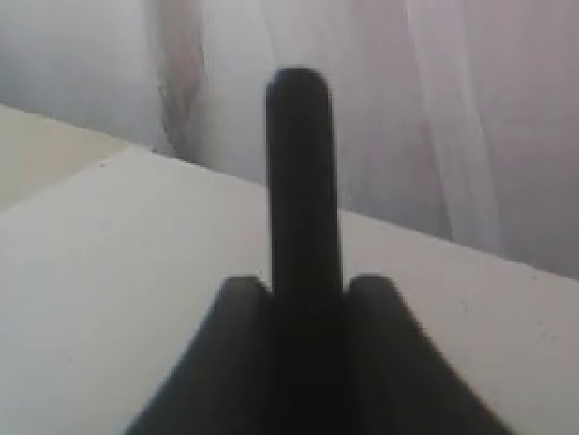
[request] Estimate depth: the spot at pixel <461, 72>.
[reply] 0.778 metres.
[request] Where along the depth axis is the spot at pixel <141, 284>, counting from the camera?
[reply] 0.774 metres.
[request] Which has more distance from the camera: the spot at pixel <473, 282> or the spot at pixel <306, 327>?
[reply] The spot at pixel <473, 282>.
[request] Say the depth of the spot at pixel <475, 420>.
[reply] 0.085 metres.
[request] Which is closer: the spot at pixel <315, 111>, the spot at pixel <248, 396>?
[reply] The spot at pixel <248, 396>.
